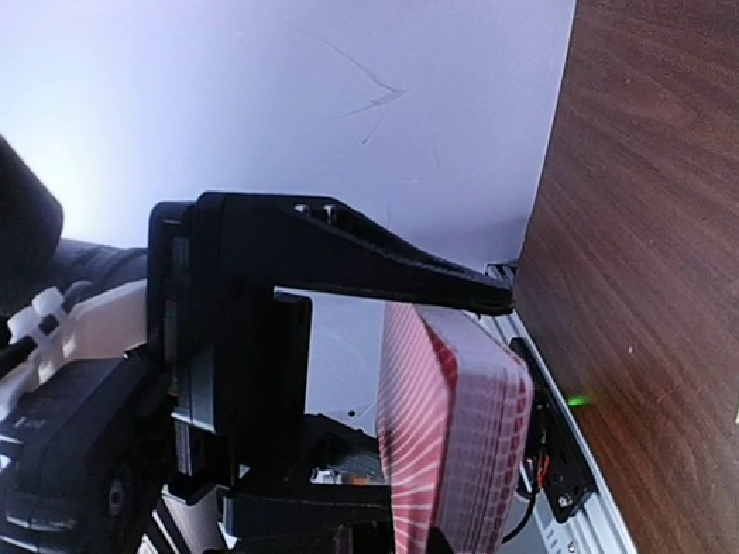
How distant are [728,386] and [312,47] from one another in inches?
17.18

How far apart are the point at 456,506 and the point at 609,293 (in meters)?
0.312

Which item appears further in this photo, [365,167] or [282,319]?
[365,167]

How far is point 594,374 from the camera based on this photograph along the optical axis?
363mm

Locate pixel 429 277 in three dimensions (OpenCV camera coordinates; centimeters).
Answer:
(1.5, 0.0, 12.2)

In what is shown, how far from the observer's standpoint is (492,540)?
8.5cm

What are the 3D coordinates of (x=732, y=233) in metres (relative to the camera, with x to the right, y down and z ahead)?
(0.207, -0.027, 0.218)

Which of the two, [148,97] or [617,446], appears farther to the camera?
[148,97]

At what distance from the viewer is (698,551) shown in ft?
0.711

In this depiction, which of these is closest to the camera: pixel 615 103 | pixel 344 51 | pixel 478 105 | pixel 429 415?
pixel 429 415

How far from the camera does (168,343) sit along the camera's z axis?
0.129 m

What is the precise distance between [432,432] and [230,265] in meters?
0.067

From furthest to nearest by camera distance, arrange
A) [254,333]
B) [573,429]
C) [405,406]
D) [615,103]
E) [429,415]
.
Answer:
[573,429], [615,103], [254,333], [405,406], [429,415]

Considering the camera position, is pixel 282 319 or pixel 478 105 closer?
pixel 282 319

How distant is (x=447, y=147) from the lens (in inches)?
19.45

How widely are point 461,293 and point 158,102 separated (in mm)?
437

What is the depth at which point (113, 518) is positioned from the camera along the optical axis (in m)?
0.070

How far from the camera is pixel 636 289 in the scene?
1.021 feet

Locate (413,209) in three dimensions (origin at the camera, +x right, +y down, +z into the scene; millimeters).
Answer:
(50, -77, 539)

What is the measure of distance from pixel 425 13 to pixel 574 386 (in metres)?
0.371

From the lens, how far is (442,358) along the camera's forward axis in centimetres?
9.3

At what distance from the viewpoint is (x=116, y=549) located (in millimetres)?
69

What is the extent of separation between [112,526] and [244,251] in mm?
75
